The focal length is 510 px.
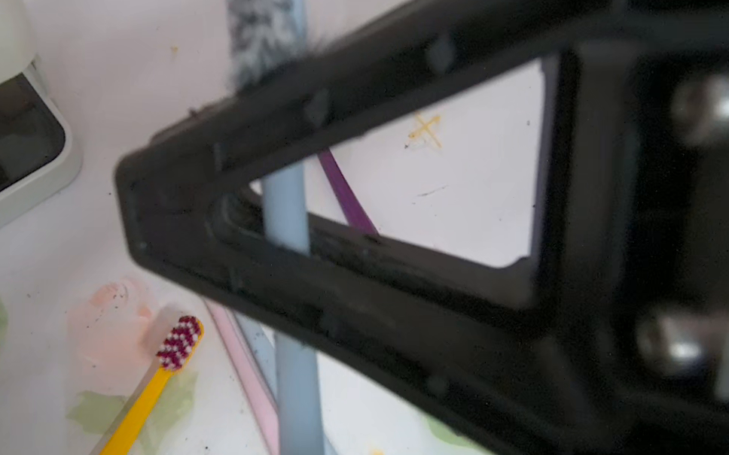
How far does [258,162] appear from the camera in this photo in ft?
0.20

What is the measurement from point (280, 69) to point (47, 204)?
0.714 ft

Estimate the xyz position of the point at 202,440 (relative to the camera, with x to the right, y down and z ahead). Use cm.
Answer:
(-7.2, 8.7, 21.3)

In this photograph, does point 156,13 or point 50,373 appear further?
point 156,13

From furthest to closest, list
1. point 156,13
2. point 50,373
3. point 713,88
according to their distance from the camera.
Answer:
point 156,13 → point 50,373 → point 713,88

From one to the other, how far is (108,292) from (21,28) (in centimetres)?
11.1

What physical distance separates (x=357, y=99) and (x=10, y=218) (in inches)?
8.93

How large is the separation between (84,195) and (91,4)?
0.358 feet

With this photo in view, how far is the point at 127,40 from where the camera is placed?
268 mm

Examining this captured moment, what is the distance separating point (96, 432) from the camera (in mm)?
200

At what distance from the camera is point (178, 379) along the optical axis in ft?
0.72

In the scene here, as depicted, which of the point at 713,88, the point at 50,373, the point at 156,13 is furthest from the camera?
the point at 156,13

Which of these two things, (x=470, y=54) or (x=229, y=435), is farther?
(x=229, y=435)

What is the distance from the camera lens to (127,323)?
8.61 inches

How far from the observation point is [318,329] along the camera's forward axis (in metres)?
0.07

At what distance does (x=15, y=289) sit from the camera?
0.21 metres

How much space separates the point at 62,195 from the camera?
0.23 metres

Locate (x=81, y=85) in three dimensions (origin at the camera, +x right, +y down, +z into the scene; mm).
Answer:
(-148, -69, 250)

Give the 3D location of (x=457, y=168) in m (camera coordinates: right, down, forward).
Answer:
(0.052, -0.032, 0.308)

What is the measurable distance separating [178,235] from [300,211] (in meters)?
0.02

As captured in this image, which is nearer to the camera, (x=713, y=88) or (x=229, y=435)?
(x=713, y=88)

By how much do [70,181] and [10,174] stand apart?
1.00 inches

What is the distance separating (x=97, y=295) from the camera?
218 mm
